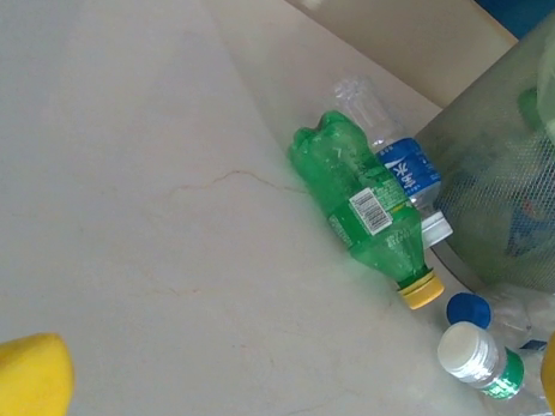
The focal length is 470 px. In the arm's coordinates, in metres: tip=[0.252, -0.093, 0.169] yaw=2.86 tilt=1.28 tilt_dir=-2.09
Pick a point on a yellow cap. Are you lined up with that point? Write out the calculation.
Yellow cap: at (422, 290)
Spot straight below the gripper: below the image
Error right in the image ≈ 0.195 m
Error up in the image ≈ 0.136 m
Image right, in the arm's axes = (cos(yaw), sin(yaw)) = (cos(2.86), sin(2.86)) = (-0.961, 0.278)
Image up, in the arm's axes = (-sin(yaw), cos(yaw)) = (-0.278, -0.961)
Move = error right × image right + error up × image up = 0.195 × (-0.961, 0.278) + 0.136 × (-0.278, -0.961) = (-0.225, -0.076) m
Target = tip + move = (0.252, -0.093) + (-0.225, -0.076) = (0.027, -0.169) m
Distance to move = √((-0.225)² + (-0.076)²) = 0.237 m
Lined up (within 0.02 m)? 0.237 ≥ 0.02, so no
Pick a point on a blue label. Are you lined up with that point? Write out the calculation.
Blue label: at (396, 156)
Spot straight below the gripper: below the image
Error right in the image ≈ 0.170 m
Error up in the image ≈ 0.243 m
Image right, in the arm's axes = (cos(yaw), sin(yaw)) = (cos(2.86), sin(2.86)) = (-0.961, 0.278)
Image up, in the arm's axes = (-sin(yaw), cos(yaw)) = (-0.278, -0.961)
Move = error right × image right + error up × image up = 0.170 × (-0.961, 0.278) + 0.243 × (-0.278, -0.961) = (-0.231, -0.186) m
Target = tip + move = (0.252, -0.093) + (-0.231, -0.186) = (0.021, -0.279) m
Distance to move = √((-0.231)² + (-0.186)²) = 0.297 m
Lined up (within 0.02 m)? 0.297 ≥ 0.02, so no
